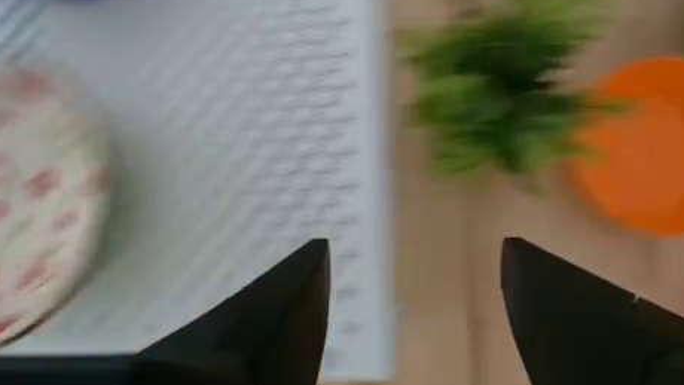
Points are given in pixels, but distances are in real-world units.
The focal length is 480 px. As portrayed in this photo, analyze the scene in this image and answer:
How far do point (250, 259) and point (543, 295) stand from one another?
0.560 feet

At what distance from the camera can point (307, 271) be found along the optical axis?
3.43 inches

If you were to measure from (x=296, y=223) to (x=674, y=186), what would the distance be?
28.2cm

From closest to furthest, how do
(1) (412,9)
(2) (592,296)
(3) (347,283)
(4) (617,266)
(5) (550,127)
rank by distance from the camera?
1. (2) (592,296)
2. (3) (347,283)
3. (5) (550,127)
4. (4) (617,266)
5. (1) (412,9)

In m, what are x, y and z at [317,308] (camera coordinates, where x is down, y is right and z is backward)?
(0.022, -0.004, -0.092)

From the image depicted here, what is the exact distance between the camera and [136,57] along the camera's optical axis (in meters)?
0.25

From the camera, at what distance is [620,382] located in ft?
0.20

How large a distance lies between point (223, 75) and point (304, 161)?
0.06 metres

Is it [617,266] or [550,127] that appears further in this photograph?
[617,266]

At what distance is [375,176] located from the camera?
0.732 ft

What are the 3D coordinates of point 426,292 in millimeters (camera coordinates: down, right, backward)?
(76, 64, -364)

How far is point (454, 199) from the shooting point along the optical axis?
1.205 feet

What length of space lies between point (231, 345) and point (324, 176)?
0.550 feet

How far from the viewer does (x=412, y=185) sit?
37.4 centimetres

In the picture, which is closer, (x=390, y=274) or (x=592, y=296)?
(x=592, y=296)

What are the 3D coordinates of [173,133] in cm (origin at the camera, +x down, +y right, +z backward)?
(-3.0, -8.4, -24.6)

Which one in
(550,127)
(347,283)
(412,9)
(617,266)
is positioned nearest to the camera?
(347,283)

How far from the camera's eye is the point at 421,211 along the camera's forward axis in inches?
14.61

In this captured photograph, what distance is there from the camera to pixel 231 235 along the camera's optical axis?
0.772 feet

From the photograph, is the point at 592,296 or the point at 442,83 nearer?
the point at 592,296

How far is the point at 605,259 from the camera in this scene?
1.127 ft

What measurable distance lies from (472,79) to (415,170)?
0.15m

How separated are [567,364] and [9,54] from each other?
30.5 cm
